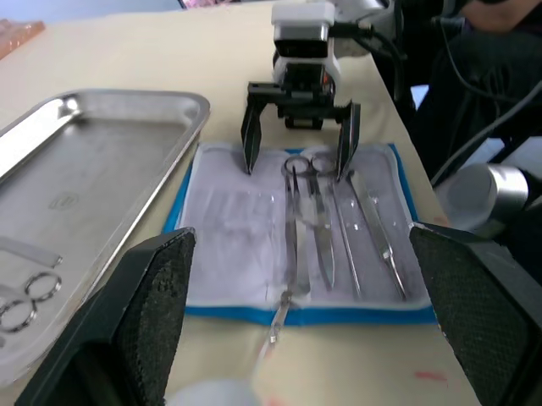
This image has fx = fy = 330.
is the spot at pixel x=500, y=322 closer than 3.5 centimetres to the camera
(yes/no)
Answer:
No.
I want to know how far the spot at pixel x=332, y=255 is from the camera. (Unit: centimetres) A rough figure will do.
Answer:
21 centimetres.
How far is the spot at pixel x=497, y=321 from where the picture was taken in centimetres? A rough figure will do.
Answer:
6 centimetres.
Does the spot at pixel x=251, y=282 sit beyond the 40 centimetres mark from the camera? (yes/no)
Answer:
No.
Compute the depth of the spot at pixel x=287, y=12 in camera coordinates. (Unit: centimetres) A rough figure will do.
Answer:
24 centimetres.
